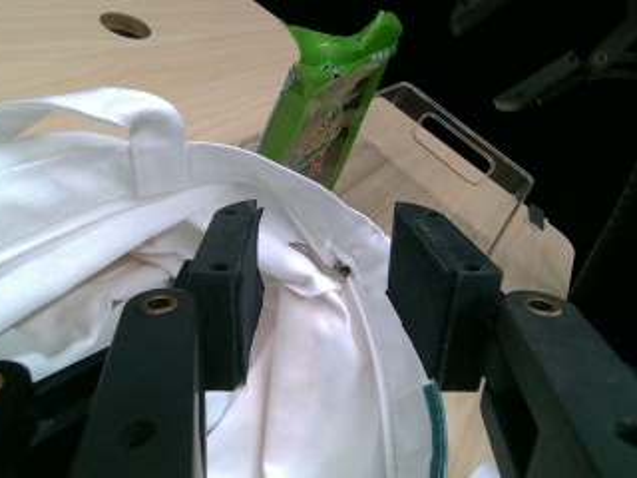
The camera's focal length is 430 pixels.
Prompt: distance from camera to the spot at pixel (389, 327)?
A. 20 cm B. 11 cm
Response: A. 20 cm

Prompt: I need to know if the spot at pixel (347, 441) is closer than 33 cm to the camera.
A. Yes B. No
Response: A. Yes

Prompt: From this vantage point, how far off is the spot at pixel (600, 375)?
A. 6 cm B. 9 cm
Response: A. 6 cm

